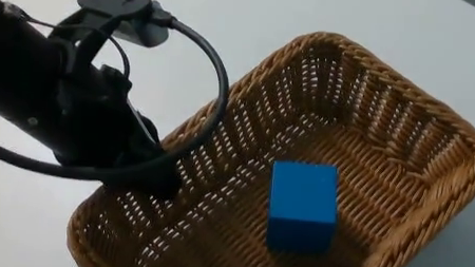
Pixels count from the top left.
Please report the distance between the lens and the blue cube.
19.0 inches.
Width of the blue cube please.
2.0 inches.
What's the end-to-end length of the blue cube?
2.9 inches.
